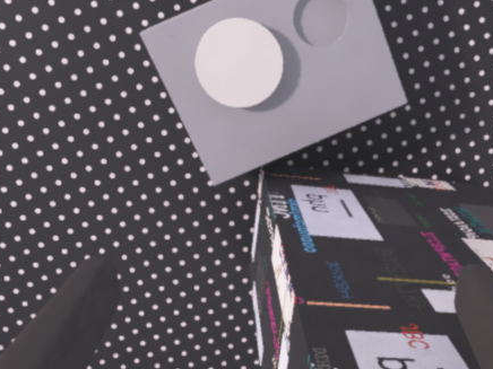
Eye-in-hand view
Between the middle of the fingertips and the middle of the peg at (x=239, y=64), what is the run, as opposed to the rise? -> 2.5 centimetres
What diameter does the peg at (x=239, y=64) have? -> 4.7 centimetres
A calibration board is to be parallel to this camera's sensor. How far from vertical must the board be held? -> 72 degrees
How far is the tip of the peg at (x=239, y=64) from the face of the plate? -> 0.8 centimetres
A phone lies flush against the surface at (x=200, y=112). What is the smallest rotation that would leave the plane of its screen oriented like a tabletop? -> 0 degrees
